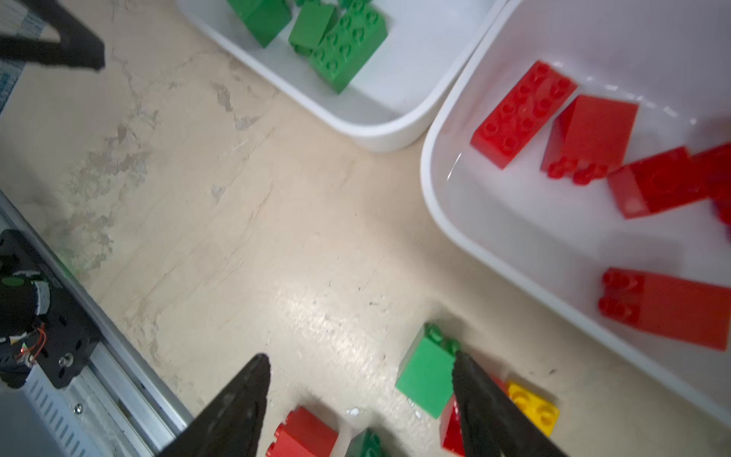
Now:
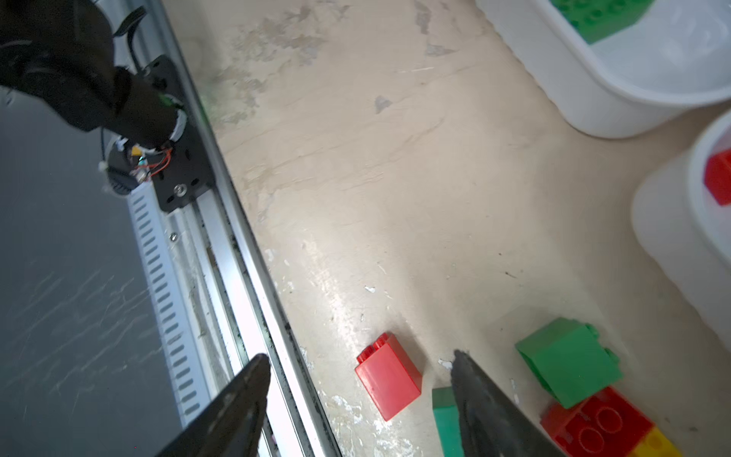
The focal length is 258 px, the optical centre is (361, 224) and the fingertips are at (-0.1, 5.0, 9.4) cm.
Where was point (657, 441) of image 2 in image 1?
[526, 397]
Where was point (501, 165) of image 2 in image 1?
[333, 206]
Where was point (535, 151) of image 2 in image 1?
[353, 182]
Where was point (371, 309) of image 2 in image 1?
[276, 391]
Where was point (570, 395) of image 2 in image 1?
[436, 406]
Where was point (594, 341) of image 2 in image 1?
[436, 347]
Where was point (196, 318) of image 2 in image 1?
out of view
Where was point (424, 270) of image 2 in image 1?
[306, 333]
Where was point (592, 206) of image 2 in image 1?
[413, 211]
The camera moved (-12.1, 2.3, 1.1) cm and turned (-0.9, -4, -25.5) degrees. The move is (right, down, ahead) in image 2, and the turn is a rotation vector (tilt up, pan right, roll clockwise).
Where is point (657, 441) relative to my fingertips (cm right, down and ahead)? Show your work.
In image 1: (526, 397)
Lens distortion: small
Without the rotation = (526, 397) rotated by (0.9, 4, 25.5) degrees = (456, 457)
Parallax in x = 456 − 657 = -201 px
Pixels from centre = 456 − 361 = 95 px
Depth = (focal length × move right − pixels from centre × move ahead) ÷ parallax = (258 × (-12.1) − 95 × 1.1) ÷ (-201) = (-3121.8 − 104.5) ÷ (-201) = -3226.3 ÷ (-201) = 16.1 cm
Right of the camera ≈ 18.6 cm
Down from the camera ≈ 12.8 cm
Offset = (right, down, depth) − fingertips = (18.6, 12.8, 16.1) − (-0.1, 5.0, 9.4) = (18.7, 7.8, 6.7) cm
Is that point where the fingertips would close? no
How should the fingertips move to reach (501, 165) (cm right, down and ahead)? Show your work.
In image 1: (333, 206)
Lens distortion: small
Without the rotation = (333, 206) rotated by (0.9, 4, 25.5) degrees = (362, 196)
Parallax in x = 362 − 501 = -139 px
Pixels from centre = 362 − 361 = 1 px
Depth = (focal length × move right − pixels from centre × move ahead) ÷ parallax = (258 × (-12.1) − 1 × 1.1) ÷ (-139) = (-3121.8 − 1.1) ÷ (-139) = -3122.9 ÷ (-139) = 22.5 cm
Right of the camera ≈ 12.3 cm
Down from the camera ≈ -4.8 cm
Offset = (right, down, depth) − fingertips = (12.3, -4.8, 22.5) − (-0.1, 5.0, 9.4) = (12.4, -9.8, 13.1) cm
Is that point where the fingertips would close? no
